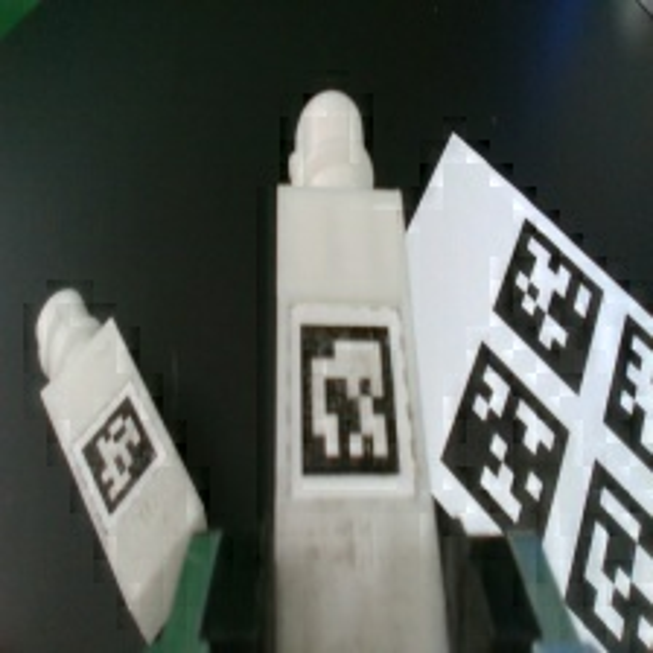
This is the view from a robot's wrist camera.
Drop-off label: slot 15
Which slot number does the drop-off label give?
The drop-off label gives slot 15.
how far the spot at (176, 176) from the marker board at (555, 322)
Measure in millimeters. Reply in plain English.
The Euclidean distance from the spot at (176, 176) to the marker board at (555, 322) measures 212 mm.
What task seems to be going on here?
The gripper seems to be holding or about to grasp a white block with a marker on it.
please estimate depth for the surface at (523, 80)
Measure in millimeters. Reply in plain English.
By my estimate, the surface at (523, 80) is 314 mm from the camera.
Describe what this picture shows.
Two white blocks with rounded tips and black-and-white square markers are seen against a dark surface, beside a white sheet printed with more markers.
